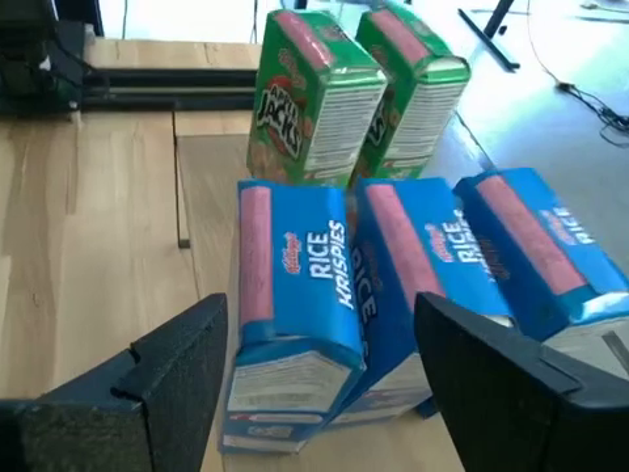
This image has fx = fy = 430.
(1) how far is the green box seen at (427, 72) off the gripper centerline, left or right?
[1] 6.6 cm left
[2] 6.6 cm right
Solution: [2]
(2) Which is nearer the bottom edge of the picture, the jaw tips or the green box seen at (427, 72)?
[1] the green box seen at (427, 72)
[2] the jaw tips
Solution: [2]
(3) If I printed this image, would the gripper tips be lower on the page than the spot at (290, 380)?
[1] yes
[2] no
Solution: [2]
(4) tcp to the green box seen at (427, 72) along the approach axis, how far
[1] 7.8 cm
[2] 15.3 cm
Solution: [2]
